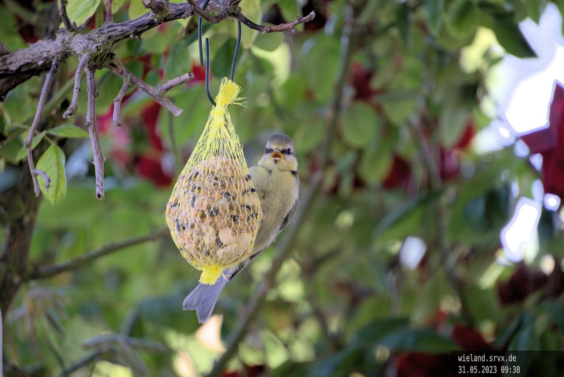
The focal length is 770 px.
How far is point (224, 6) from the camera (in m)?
0.370
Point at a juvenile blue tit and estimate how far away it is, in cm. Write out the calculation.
Pixel: (274, 208)
Opposite edges: (202, 322), (293, 145)
Span in pixels = √((293 − 202)² + (322 − 145)²) = 199 px
True span ≈ 12.4 cm
Distance = focal length × true span / span in pixels = 770 × 12.4 / 199 = 48.0 cm
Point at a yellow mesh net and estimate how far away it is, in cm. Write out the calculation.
Pixel: (215, 196)
Opposite edges: (208, 282), (223, 79)
Span in pixels = √((223 − 208)² + (282 − 79)²) = 204 px
True span ≈ 11.0 cm
Distance = focal length × true span / span in pixels = 770 × 11.0 / 204 = 41.5 cm
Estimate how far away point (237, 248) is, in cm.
41.3
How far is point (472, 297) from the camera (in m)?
0.617
